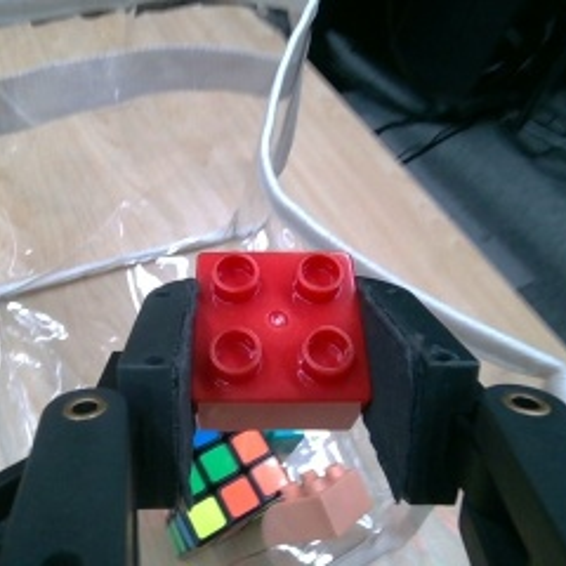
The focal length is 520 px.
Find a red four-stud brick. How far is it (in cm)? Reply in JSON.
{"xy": [279, 333], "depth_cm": 9.6}
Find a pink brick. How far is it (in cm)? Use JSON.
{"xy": [317, 501], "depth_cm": 22.8}
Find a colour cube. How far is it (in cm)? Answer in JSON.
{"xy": [225, 489], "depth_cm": 24.4}
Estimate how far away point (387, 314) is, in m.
0.086
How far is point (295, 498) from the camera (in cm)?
23.8
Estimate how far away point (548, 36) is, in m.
1.515
